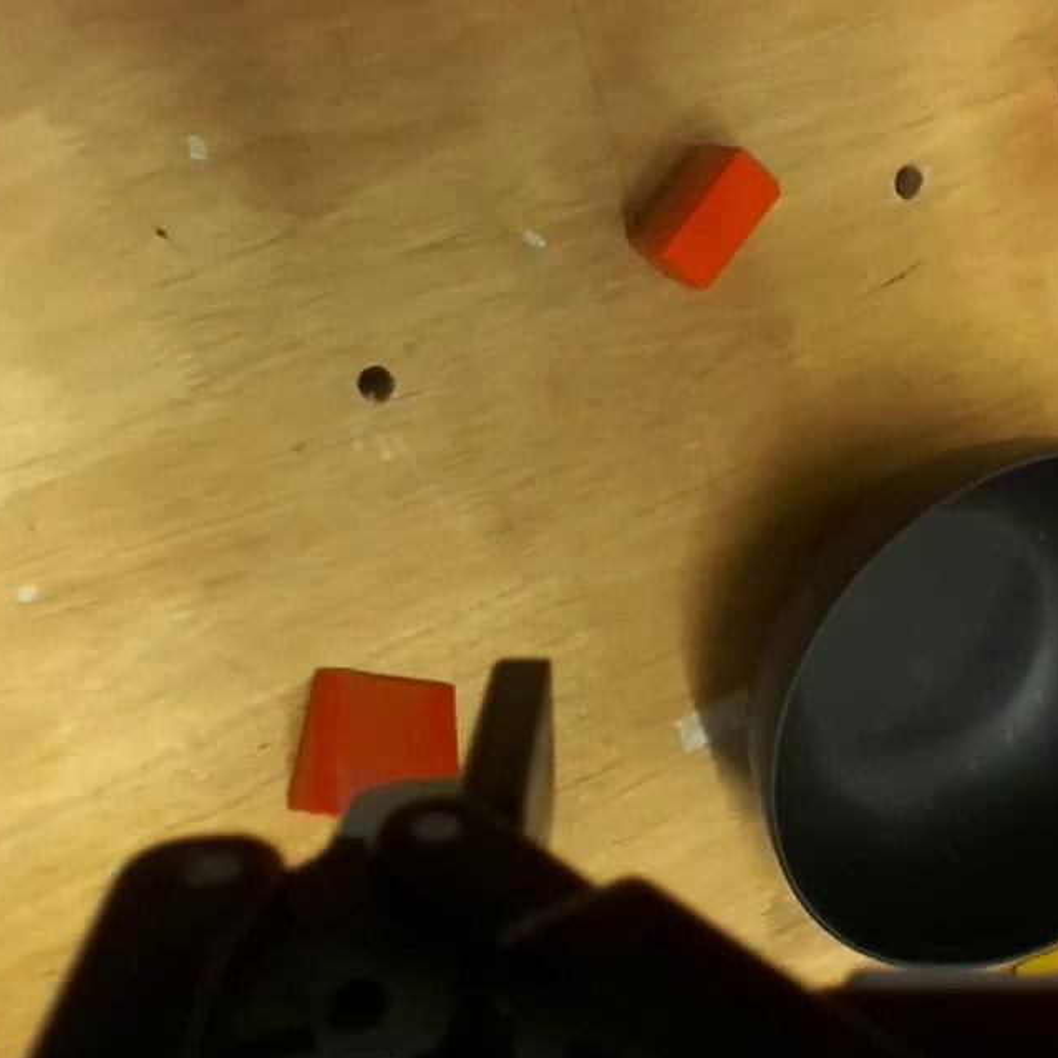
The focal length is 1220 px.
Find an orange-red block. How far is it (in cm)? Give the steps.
Position in the image: (715, 196)
Opposite edges: (661, 269), (749, 154)
Apparent span = sqrt((749 - 661)^2 + (269 - 154)^2) = 145 px
True span ≈ 3.5 cm
Distance = focal length * true span / apparent span = 1220 * 3.5 / 145 = 29.4 cm
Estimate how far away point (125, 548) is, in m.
0.314
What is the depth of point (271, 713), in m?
0.345
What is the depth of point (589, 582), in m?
0.362
